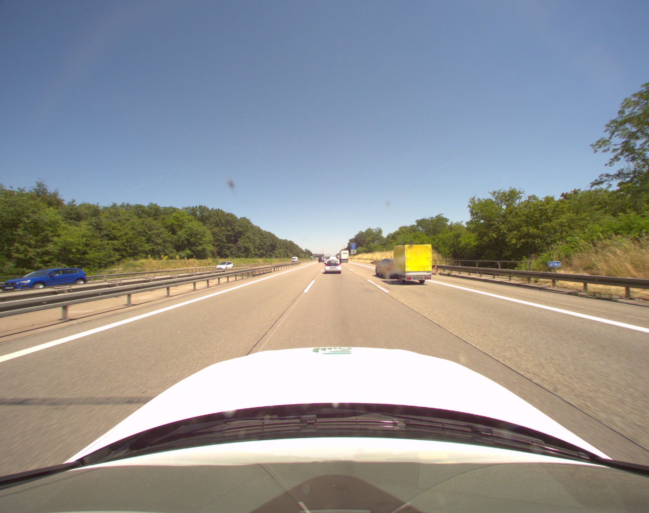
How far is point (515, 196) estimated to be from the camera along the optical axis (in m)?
32.2

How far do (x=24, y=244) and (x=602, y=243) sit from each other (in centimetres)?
6080

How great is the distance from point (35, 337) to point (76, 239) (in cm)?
4929

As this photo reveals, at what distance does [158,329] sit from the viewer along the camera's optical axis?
537 cm

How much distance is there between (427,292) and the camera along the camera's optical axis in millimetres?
10688

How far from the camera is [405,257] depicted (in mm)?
13359

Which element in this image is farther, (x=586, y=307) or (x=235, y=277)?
(x=235, y=277)

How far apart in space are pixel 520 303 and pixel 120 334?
1084 centimetres

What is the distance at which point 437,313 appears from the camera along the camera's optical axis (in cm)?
658

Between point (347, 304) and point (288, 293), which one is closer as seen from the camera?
point (347, 304)

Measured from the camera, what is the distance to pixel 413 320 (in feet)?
19.2

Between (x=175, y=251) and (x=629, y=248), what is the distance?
79702 millimetres

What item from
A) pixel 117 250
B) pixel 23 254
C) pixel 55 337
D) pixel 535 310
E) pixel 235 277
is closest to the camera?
pixel 55 337

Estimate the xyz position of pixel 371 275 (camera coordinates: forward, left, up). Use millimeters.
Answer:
(21802, -3811, -1769)

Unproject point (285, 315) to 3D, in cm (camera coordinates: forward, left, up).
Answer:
(644, 115, -158)

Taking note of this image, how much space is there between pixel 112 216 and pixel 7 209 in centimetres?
2360

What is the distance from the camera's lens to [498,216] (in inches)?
1186

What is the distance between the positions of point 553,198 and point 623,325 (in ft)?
118

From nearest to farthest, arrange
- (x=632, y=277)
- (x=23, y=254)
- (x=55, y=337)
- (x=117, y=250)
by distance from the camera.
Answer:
1. (x=55, y=337)
2. (x=632, y=277)
3. (x=23, y=254)
4. (x=117, y=250)

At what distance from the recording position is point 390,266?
16365mm

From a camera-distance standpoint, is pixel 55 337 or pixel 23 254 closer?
pixel 55 337

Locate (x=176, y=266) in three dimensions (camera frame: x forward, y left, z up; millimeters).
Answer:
(45785, 28718, -2057)

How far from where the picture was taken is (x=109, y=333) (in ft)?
16.7
